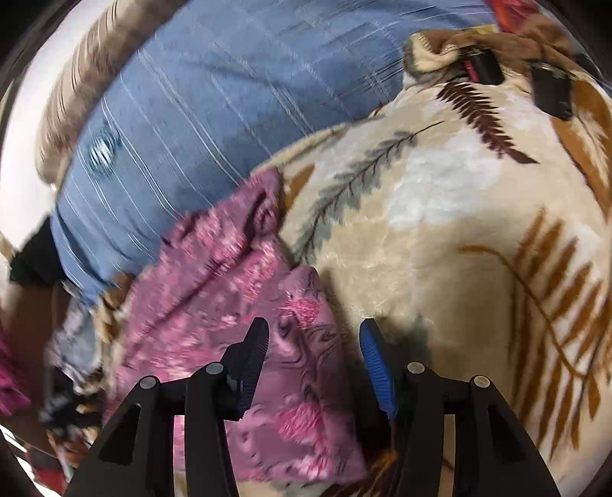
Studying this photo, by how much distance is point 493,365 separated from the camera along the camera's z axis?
2.89 inches

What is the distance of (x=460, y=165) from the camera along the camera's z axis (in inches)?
5.37

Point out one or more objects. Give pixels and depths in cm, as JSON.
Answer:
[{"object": "blanket", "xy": [439, 229], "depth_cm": 11.0}]

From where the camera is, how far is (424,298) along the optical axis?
0.106 metres

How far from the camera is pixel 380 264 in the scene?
0.447 feet

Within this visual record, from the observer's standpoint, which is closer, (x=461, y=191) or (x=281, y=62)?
(x=461, y=191)

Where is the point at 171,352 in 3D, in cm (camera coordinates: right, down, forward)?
(-14.8, 10.0, 20.8)

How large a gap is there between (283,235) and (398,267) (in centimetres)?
12.3

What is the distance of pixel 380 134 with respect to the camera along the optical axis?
0.229 m

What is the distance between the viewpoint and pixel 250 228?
0.749ft

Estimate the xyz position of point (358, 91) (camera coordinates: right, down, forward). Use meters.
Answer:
(0.080, -0.270, 0.302)

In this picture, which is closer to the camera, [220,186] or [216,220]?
[216,220]

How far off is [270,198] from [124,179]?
39.1 centimetres

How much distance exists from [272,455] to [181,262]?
0.301m

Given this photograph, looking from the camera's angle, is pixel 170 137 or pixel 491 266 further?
pixel 170 137

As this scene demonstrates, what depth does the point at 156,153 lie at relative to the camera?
0.350 m

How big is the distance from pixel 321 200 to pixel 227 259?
0.366 feet

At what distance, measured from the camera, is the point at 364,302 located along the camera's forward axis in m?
0.132
